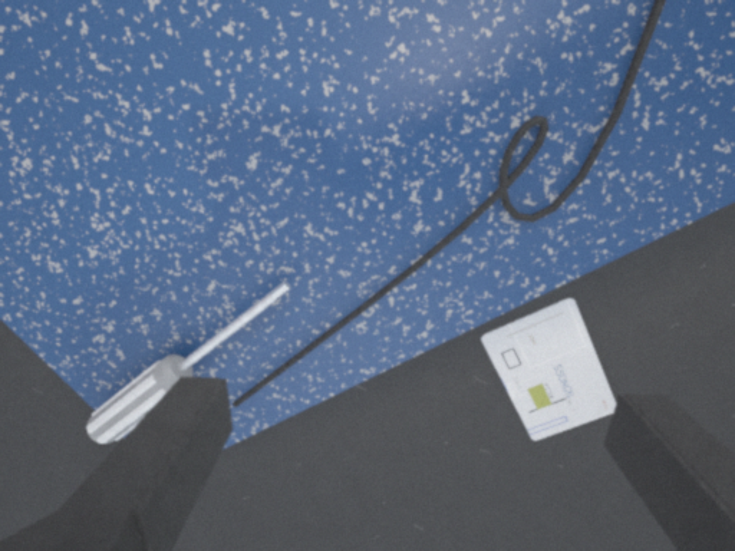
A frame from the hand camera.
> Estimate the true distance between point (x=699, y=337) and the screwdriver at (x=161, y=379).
30.2 cm
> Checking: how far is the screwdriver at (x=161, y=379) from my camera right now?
21.4 cm
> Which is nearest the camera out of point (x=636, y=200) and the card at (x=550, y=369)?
point (x=636, y=200)
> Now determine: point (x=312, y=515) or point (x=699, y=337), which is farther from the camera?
point (x=312, y=515)
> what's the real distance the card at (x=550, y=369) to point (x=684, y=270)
8.6 cm
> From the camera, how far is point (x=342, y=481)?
26.5 cm
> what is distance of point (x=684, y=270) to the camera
20.2 cm
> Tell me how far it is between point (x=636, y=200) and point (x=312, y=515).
28.7 cm
